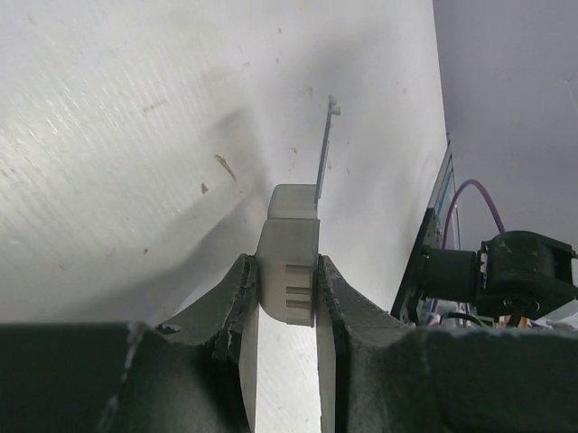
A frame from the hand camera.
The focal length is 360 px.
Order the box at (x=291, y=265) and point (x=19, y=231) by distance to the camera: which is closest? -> point (x=19, y=231)
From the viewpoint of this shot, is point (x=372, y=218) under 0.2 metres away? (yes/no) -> no
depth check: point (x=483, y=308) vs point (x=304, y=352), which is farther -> point (x=483, y=308)
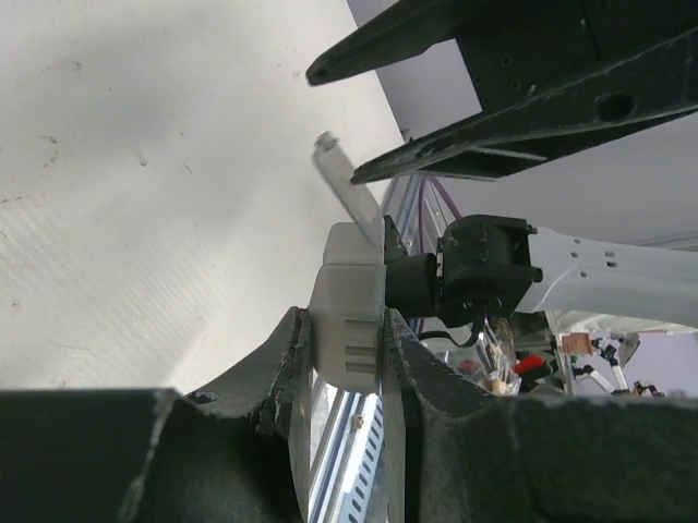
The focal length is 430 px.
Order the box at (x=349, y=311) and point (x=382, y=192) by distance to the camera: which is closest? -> the box at (x=349, y=311)
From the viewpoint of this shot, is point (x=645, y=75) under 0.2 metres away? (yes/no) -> yes
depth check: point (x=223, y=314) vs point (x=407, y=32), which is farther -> point (x=223, y=314)
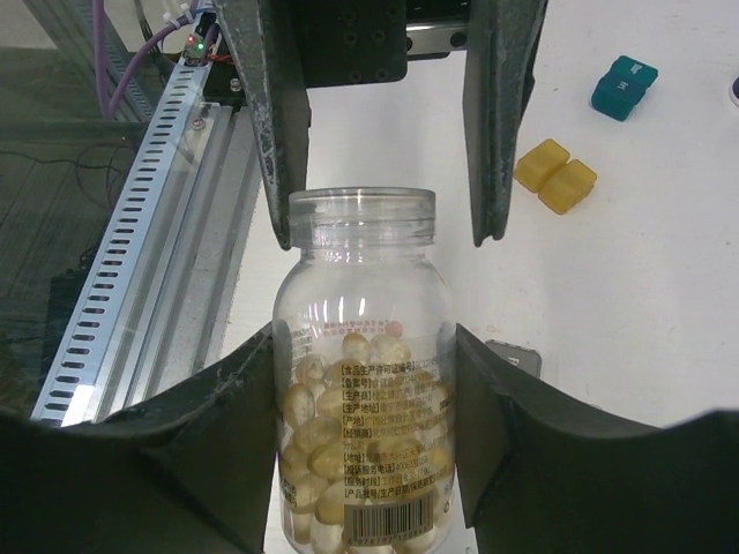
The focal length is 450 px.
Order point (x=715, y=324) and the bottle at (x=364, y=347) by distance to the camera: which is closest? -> the bottle at (x=364, y=347)
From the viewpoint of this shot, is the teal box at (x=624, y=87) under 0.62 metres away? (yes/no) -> yes
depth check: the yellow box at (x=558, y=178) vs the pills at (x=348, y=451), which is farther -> the yellow box
